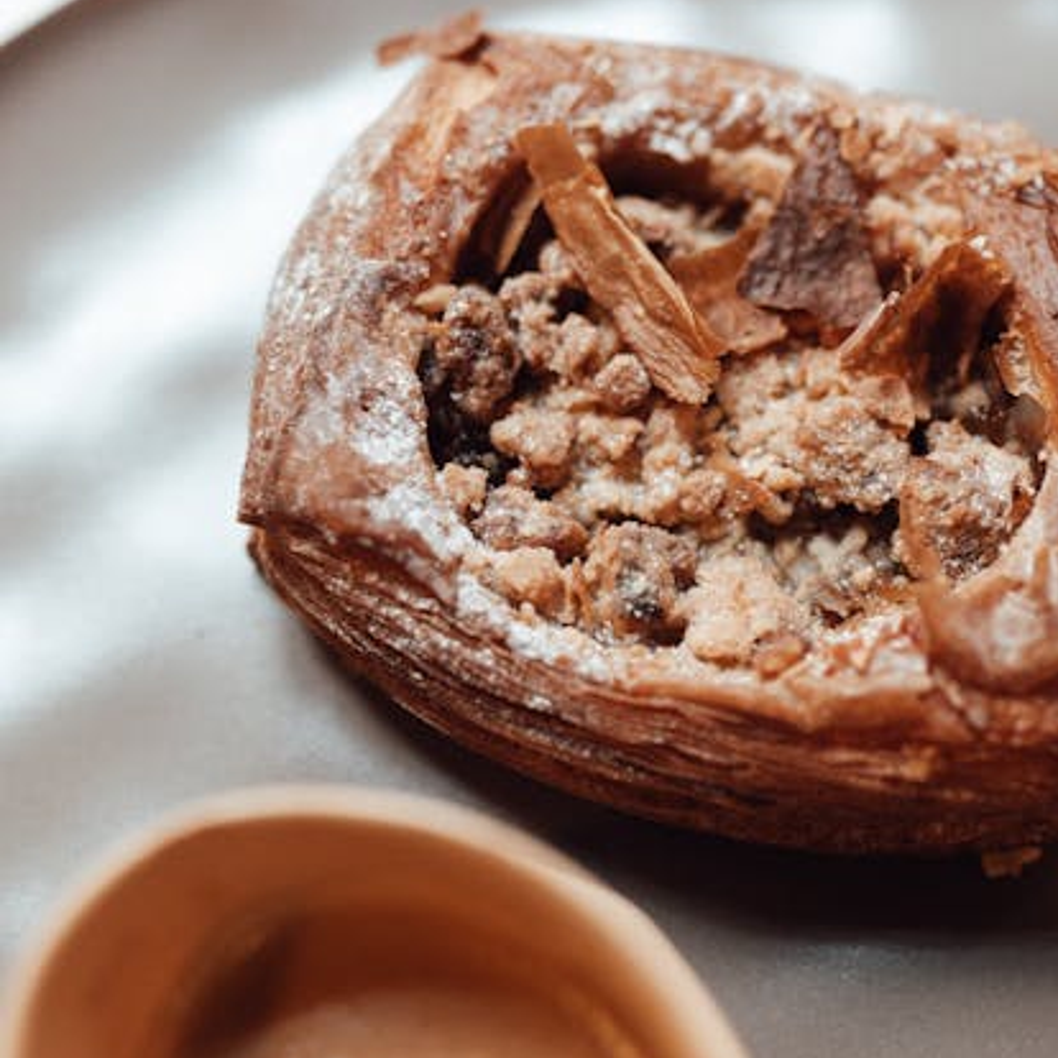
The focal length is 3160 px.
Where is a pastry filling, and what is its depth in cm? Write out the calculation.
Pixel: (727, 402)
Edge pixels: (420, 361), (1038, 443)
Apparent size = sqrt((1038 - 420)^2 + (443 - 361)^2) = 623 px
Real size ≈ 6.4 cm
Distance = focal length * real size / apparent size = 3160 * 6.4 / 623 = 32.5 cm
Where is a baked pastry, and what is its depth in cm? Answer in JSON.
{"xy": [757, 445], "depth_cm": 32.6}
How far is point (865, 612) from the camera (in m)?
0.317
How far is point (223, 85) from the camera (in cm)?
38.2
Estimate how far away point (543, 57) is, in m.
0.344
